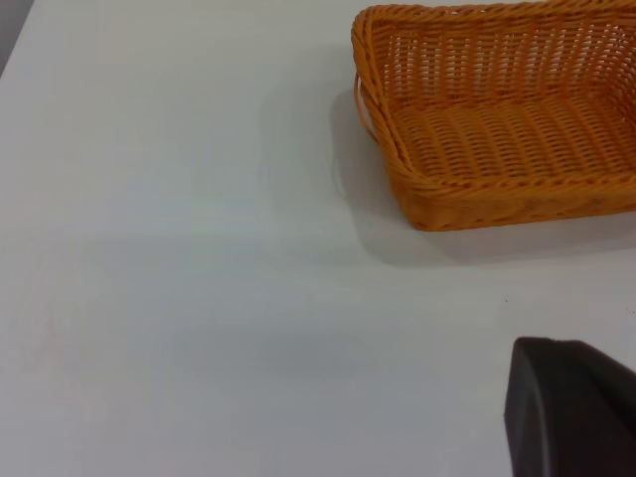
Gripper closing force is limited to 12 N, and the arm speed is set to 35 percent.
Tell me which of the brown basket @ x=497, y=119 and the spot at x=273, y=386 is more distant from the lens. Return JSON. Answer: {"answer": "brown basket @ x=497, y=119"}
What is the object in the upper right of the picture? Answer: An orange-brown woven basket
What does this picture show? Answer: An empty orange-brown woven basket sits on a plain white surface, with a dark gripper part at the lower right edge.
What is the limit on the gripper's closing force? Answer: 12 N
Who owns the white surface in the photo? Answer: I can't tell from the photo who owns it.
